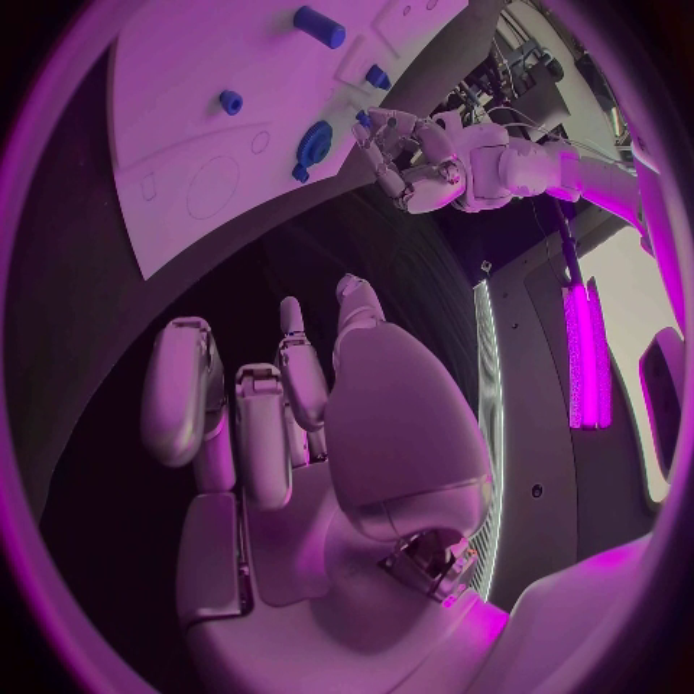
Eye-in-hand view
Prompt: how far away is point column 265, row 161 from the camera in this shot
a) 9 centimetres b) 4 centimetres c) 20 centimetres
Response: c)

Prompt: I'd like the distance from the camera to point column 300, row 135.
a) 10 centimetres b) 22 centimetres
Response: b)

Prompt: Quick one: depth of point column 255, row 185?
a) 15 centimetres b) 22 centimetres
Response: b)

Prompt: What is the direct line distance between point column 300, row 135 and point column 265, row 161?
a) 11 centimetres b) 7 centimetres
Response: b)

